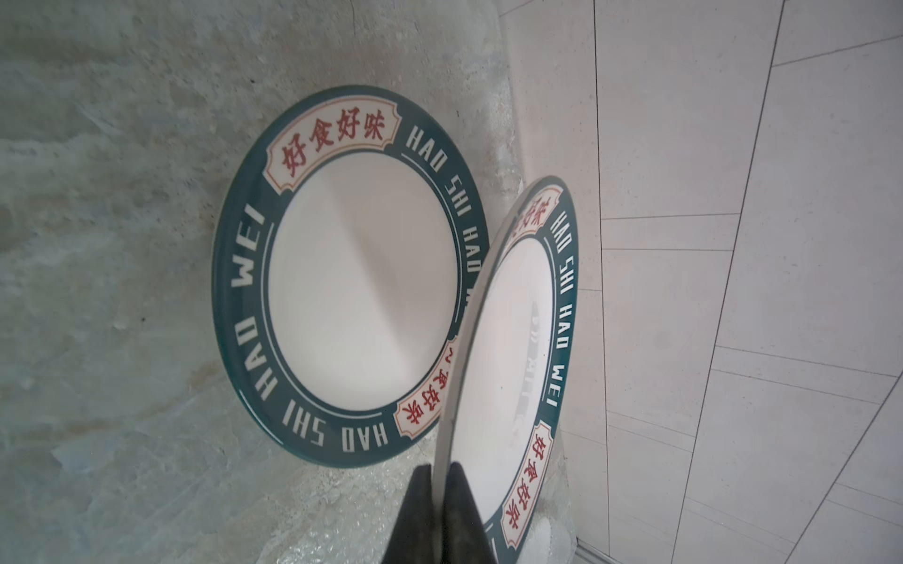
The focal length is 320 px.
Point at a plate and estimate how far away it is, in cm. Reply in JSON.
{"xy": [352, 241], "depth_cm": 17.1}
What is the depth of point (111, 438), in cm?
11.7
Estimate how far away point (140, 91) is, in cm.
11.2
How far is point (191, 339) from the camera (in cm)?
13.1
